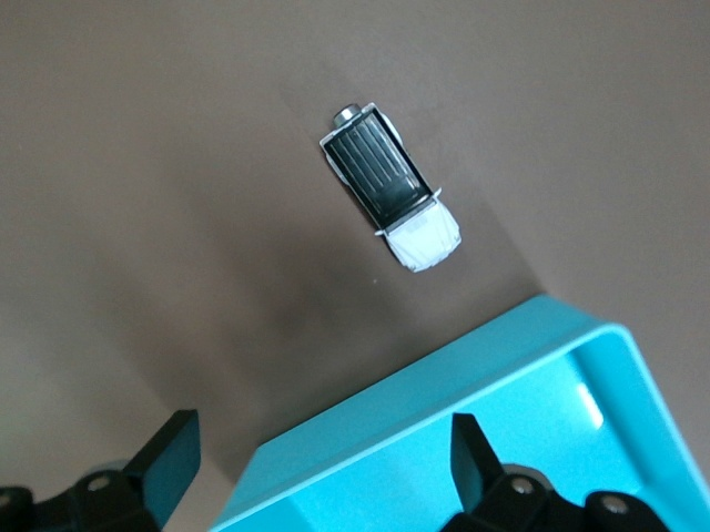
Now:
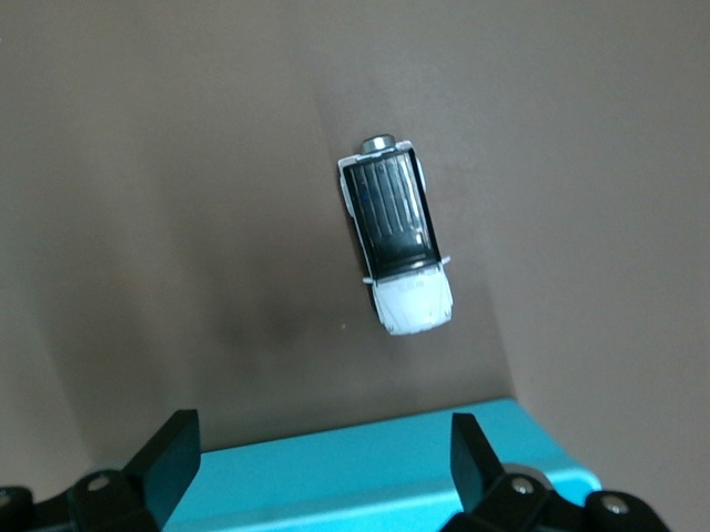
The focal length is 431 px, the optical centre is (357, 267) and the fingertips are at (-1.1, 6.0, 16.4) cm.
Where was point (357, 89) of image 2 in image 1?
[313, 75]
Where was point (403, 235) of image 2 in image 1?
[392, 183]
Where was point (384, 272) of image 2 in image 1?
[389, 220]
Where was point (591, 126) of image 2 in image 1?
[527, 25]
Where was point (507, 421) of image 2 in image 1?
[542, 313]
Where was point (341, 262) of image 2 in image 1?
[352, 225]
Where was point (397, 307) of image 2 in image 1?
[412, 247]
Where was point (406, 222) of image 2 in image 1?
[392, 171]
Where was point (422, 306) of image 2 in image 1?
[432, 239]
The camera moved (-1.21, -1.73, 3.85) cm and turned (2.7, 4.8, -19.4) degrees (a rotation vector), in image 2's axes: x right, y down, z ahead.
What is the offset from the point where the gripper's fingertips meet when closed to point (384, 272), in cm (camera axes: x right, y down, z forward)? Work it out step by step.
In image 1: (389, 220)
Lens distortion: small
With the camera's turn undone = (389, 220) rotated by (-2.7, -4.8, 19.4) degrees = (364, 247)
Parallax in y = 247 - 272 = -25 px
Pixels from centre = 247 - 267 = -20 px
Depth = (focal length * move down - pixels from centre * move ahead) / parallax = (431 * (-1.73) - (-20) * 3.85) / (-25) = (-745.63 - (-77)) / (-25) = -668.63 / (-25) = 26.7 cm
Right of the camera = (x - centre x) * depth / focal length = (384 - 357) * 26.7 / 431 = 1.7 cm
Down from the camera = (y - centre y) * depth / focal length = (272 - 267) * 26.7 / 431 = 0.3 cm
From the fingertips = (right, down, depth) - fingertips = (1.7, 0.3, 26.7) - (-1.1, 6.0, 16.4) = (2.8, -5.7, 10.3) cm
Between the fingers? no
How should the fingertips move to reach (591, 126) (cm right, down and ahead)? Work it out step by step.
In image 1: (527, 25)
Lens distortion: small
With the camera's turn undone = (527, 25) rotated by (-2.7, -4.8, 19.4) degrees = (547, 118)
Parallax in x = 547 - 591 = -44 px
Pixels from centre = 547 - 357 = 190 px
Depth = (focal length * move right - pixels from centre * move ahead) / parallax = (431 * (-1.21) - 190 * 3.85) / (-44) = (-521.51 - 731.5) / (-44) = -1253.01 / (-44) = 28.5 cm
Right of the camera: about 15.7 cm
Down from the camera: about -9.4 cm
From the fingertips = (right, down, depth) - fingertips = (15.7, -9.4, 28.5) - (-1.1, 6.0, 16.4) = (16.8, -15.4, 12.1) cm
Between the fingers? no
